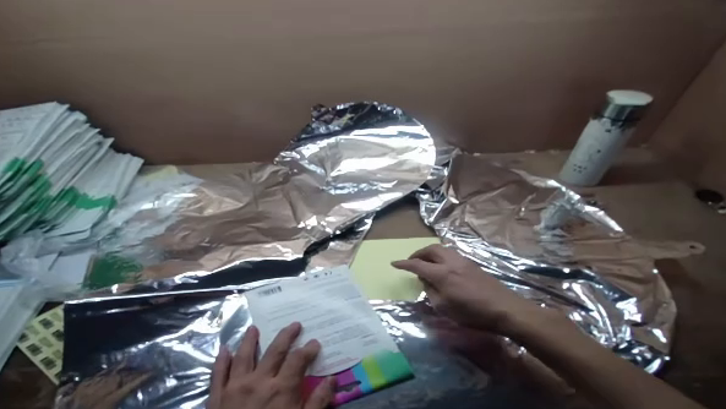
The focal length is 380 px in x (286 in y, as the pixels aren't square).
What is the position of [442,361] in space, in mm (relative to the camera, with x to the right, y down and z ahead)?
(84, 223, 394)

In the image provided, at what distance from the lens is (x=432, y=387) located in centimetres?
36.6

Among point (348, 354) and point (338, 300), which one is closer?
point (348, 354)

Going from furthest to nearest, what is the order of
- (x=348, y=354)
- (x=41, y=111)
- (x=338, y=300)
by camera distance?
(x=41, y=111), (x=338, y=300), (x=348, y=354)

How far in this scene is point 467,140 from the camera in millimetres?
759

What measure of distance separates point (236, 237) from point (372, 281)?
0.218 meters

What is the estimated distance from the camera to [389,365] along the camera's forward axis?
0.381 m

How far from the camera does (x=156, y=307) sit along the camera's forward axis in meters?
0.440

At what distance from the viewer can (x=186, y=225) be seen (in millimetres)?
597

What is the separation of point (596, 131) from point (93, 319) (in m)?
0.748

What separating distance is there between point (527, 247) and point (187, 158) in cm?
61.6

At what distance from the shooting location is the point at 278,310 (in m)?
0.444

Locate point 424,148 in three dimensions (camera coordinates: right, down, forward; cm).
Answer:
(10.1, -12.1, 65.1)

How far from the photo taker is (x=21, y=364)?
1.299 ft

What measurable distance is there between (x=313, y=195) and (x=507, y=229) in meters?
0.307

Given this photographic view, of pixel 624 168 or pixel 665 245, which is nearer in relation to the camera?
pixel 665 245

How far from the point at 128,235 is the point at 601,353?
0.617 m

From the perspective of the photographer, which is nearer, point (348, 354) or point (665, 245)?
point (348, 354)

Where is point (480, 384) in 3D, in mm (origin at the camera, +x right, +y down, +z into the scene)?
(115, 235, 361)

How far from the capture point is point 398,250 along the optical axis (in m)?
0.536

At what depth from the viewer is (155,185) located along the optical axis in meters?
0.638

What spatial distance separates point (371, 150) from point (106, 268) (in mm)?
472

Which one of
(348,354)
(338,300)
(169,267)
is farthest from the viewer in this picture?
(169,267)
